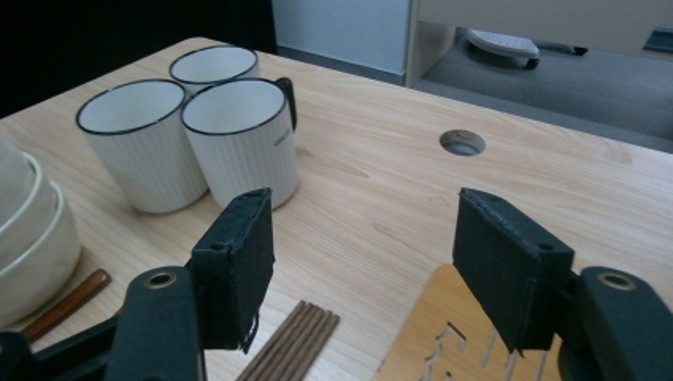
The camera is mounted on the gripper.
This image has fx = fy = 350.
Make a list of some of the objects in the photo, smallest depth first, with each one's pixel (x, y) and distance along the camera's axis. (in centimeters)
- white bowl: [30, 221]; 21.9 cm
- brown wooden chopstick: [291, 351]; 22.4 cm
- wooden cutting board: [446, 335]; 23.0 cm
- white bowl: [38, 273]; 23.1 cm
- white ribbed mug: [240, 132]; 25.0 cm
- white ribbed mug: [135, 129]; 25.9 cm
- brown wooden chopstick: [99, 280]; 26.7 cm
- white ribbed mug: [199, 69]; 36.5 cm
- white office chair base: [502, 45]; 171.5 cm

